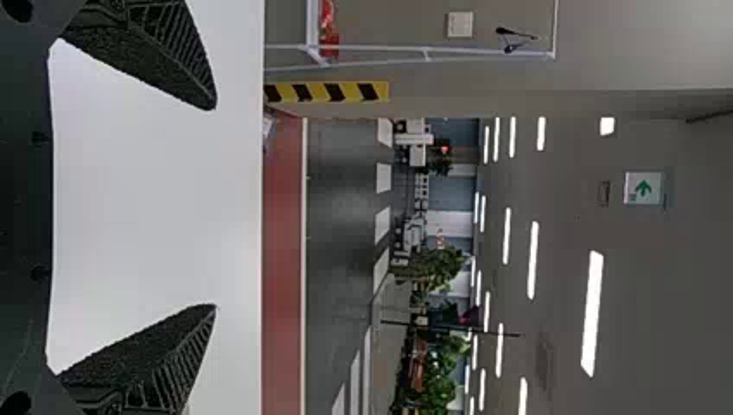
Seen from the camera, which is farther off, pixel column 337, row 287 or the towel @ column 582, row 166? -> I can't find the towel in this picture.
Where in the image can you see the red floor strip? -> column 284, row 260
